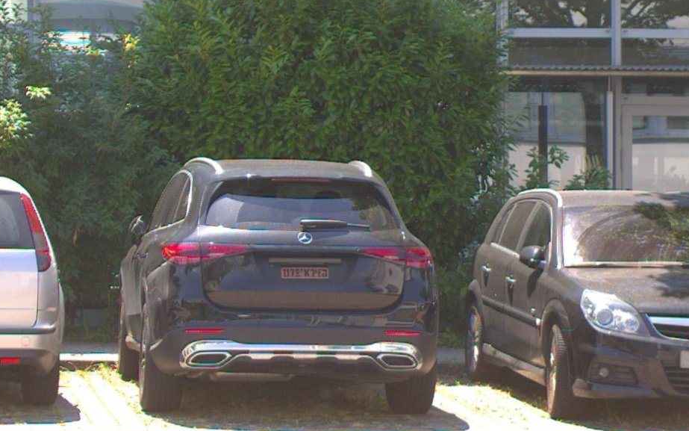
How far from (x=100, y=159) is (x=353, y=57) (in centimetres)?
233

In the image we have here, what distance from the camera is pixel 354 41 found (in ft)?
71.8

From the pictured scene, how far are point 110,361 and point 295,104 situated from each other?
3.24 metres

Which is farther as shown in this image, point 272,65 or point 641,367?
point 272,65

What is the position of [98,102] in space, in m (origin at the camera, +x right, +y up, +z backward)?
(-2.12, 0.97, -21.97)

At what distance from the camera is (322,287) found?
1567 cm

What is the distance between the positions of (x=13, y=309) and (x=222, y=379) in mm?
1376

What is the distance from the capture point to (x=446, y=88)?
2204 centimetres

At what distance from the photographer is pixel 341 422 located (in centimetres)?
1606

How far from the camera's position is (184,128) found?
872 inches

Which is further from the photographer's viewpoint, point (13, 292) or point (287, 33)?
point (287, 33)

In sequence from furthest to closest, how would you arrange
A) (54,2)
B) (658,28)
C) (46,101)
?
(658,28)
(54,2)
(46,101)

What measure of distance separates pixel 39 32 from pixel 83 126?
0.95 metres

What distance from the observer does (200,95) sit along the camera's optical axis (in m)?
22.0

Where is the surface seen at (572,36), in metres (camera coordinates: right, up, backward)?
(2.35, 1.84, -26.46)

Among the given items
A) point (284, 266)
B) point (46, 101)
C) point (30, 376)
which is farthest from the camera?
point (46, 101)

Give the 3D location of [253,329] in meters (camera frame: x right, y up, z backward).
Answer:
(-0.56, -0.69, -15.69)

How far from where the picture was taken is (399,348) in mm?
15719

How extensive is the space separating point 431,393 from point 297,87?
5.88m

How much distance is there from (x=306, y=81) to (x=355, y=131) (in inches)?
23.8

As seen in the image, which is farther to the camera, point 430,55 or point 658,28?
point 658,28

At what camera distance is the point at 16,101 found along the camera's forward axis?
2231 cm

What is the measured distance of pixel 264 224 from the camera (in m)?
16.2
